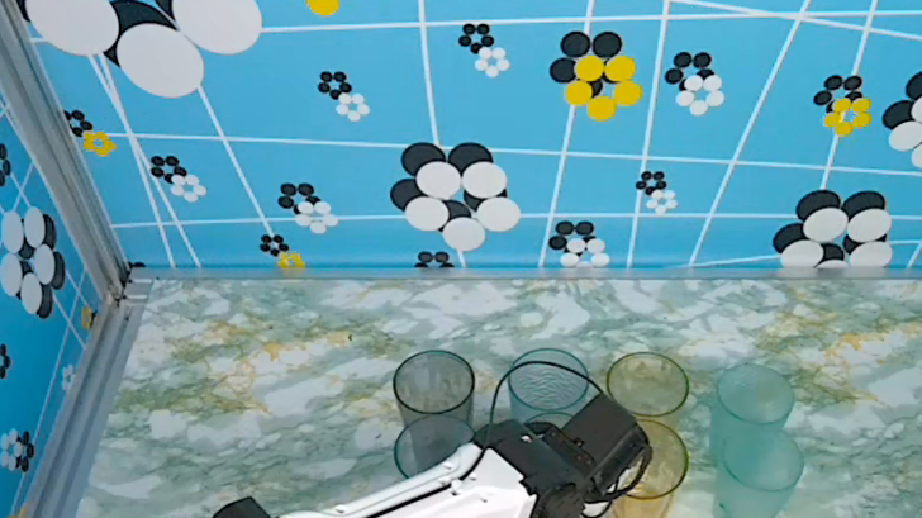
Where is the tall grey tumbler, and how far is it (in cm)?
(448, 383), 96.5 cm
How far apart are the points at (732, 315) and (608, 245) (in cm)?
18.9
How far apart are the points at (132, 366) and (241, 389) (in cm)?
14.2
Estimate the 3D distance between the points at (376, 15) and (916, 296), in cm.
75.9
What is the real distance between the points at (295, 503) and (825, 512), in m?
0.573
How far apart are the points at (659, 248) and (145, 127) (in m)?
0.660
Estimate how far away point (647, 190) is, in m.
1.182
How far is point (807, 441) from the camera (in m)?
1.066
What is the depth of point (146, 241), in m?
1.231
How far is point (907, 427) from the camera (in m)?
1.079
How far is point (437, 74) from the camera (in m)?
1.049
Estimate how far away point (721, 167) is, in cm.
114.8
